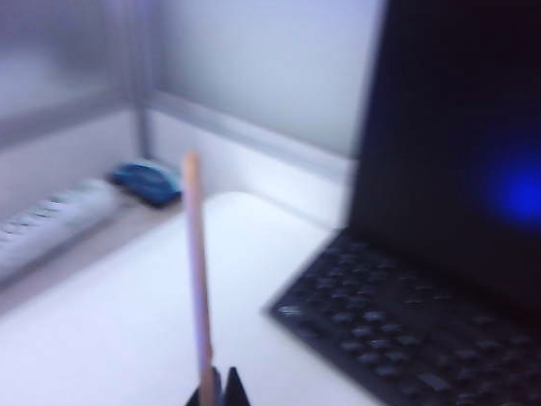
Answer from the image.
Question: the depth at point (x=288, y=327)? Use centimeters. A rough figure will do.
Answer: Close to 46 cm.

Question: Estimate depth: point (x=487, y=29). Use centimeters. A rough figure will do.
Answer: I'd say 32 cm.

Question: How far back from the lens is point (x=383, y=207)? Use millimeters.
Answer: It's about 449 mm away.

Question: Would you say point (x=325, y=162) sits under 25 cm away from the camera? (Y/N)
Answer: N.

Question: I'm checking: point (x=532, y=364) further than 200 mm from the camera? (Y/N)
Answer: Y.

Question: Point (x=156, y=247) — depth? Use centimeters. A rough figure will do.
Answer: Depth: 57 cm.

